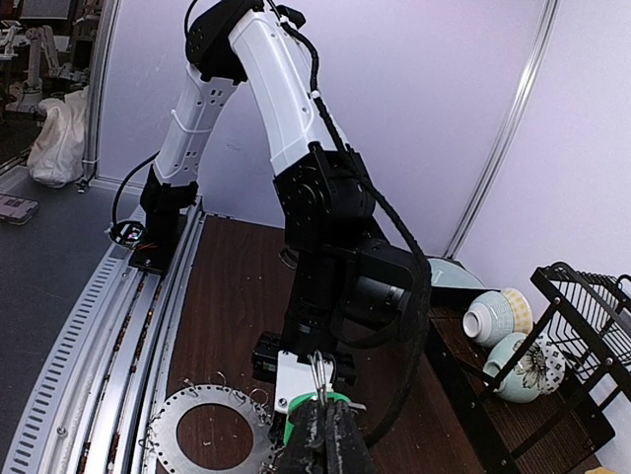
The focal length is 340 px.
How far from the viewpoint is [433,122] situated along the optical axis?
766 mm

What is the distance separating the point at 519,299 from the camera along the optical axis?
0.55 meters

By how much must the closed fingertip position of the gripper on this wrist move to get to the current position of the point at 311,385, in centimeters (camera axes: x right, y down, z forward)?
(-0.9, 7.1, 16.6)

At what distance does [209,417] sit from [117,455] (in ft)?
0.38

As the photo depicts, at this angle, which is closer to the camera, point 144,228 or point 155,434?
point 155,434

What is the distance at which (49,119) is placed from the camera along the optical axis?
53.7 centimetres

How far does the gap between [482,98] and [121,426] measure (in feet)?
3.18

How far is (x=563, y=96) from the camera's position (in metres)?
0.61

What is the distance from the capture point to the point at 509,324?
1.680ft

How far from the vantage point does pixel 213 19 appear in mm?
302

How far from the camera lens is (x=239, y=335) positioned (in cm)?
45.5

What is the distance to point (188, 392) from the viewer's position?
34.5cm

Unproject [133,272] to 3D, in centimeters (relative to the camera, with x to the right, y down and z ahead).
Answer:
(-30.1, 6.1, 48.2)

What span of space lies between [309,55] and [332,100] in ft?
1.30

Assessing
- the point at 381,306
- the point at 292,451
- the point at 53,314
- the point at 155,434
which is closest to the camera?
the point at 292,451

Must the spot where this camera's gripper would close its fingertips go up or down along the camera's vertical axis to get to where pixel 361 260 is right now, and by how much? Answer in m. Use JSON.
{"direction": "up", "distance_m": 0.034}

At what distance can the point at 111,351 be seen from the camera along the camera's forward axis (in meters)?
0.35

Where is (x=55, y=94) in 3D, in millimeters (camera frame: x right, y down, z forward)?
(-986, -522, 900)

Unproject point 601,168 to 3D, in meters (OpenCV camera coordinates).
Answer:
(0.583, -0.136, 0.510)

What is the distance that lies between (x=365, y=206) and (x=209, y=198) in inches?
22.77

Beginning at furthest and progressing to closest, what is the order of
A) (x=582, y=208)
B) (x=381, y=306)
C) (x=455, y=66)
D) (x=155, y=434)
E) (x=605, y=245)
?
(x=455, y=66) > (x=582, y=208) > (x=605, y=245) > (x=155, y=434) > (x=381, y=306)

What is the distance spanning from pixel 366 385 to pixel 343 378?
0.18m

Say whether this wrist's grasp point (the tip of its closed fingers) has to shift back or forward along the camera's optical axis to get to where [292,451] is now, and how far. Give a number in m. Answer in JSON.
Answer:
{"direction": "back", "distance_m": 0.027}

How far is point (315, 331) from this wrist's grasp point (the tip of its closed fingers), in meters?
0.20

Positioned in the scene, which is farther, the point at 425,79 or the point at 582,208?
the point at 425,79

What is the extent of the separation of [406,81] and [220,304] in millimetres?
620

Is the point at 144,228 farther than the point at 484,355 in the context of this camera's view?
Yes
